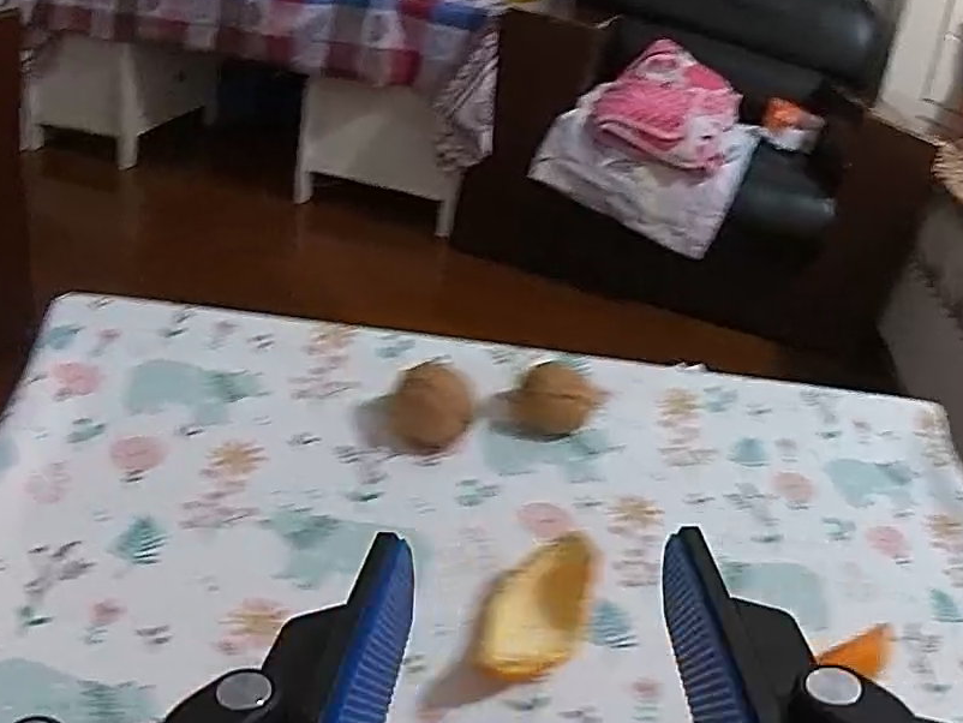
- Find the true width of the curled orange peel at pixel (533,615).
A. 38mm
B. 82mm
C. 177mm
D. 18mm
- A
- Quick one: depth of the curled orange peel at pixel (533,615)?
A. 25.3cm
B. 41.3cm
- A
